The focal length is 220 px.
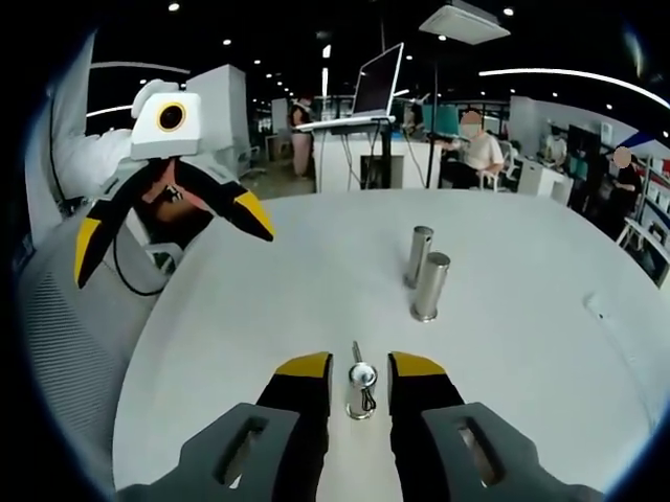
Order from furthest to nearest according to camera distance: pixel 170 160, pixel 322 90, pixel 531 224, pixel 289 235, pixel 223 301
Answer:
pixel 322 90 > pixel 531 224 > pixel 289 235 > pixel 223 301 > pixel 170 160

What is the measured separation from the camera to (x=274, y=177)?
11.860 ft

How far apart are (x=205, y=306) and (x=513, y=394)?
30.8cm

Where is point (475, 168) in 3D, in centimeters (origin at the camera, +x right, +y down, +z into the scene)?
(124.3, -84.7, 178.5)

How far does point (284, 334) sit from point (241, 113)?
4.77 metres

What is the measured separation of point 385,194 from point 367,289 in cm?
31.6

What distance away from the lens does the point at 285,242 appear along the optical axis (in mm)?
316

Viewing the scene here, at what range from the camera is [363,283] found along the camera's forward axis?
9.36 inches

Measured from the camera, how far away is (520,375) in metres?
0.13

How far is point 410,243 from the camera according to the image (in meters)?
0.31

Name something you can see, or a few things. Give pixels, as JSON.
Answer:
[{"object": "cotter pin", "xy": [366, 402]}]

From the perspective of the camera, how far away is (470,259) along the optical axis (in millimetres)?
269

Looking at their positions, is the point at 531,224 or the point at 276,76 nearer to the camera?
the point at 531,224

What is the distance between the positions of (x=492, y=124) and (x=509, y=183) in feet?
7.53

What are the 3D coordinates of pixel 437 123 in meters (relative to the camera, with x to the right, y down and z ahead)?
(0.704, -1.040, 1.427)

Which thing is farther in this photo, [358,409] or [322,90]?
[322,90]

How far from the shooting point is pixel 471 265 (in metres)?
0.26

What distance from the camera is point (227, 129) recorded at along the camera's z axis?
3.11 meters
